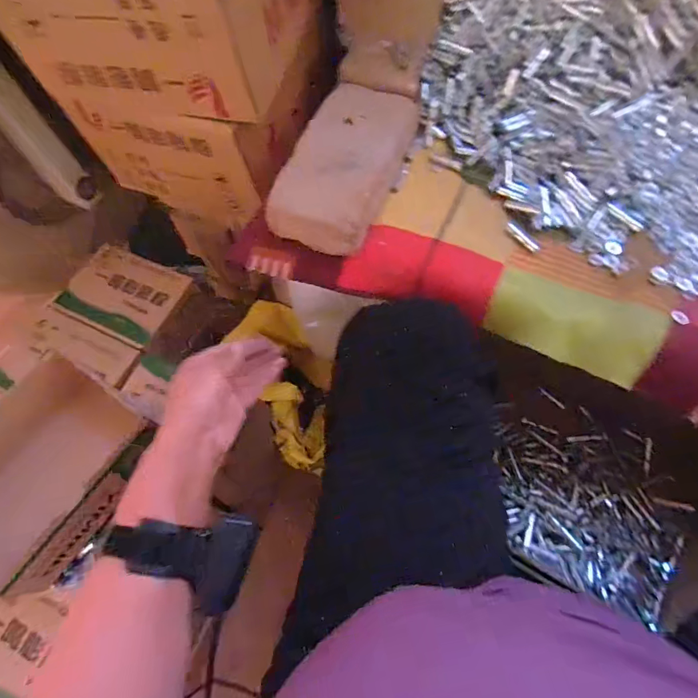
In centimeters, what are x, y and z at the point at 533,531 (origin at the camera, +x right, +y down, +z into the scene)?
(24.6, 24.4, 58.8)

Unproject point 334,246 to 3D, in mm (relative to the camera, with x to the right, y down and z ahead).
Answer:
(-16, -114, 489)

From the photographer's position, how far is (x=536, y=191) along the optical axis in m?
0.53

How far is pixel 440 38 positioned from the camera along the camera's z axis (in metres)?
0.59

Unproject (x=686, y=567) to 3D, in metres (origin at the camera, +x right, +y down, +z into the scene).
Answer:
(0.447, 0.290, 0.585)

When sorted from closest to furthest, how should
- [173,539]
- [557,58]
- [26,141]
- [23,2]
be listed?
[173,539]
[23,2]
[557,58]
[26,141]

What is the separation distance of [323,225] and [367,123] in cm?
16.6

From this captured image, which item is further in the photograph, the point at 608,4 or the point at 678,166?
the point at 608,4

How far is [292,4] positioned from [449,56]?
0.21 meters

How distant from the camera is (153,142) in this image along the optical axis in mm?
595

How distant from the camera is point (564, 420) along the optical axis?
676 mm

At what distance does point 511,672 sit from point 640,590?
46.1 cm

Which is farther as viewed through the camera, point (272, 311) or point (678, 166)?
point (272, 311)

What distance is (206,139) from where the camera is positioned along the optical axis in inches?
21.67

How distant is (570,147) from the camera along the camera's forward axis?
0.52 meters

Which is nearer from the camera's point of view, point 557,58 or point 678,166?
point 678,166

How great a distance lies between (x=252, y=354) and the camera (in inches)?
18.33

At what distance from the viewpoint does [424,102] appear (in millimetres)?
581

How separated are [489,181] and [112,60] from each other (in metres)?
0.45

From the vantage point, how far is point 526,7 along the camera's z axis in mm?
581

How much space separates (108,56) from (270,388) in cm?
45.0

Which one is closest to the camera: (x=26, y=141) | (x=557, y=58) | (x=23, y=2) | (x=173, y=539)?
(x=173, y=539)

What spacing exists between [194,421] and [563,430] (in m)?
0.55
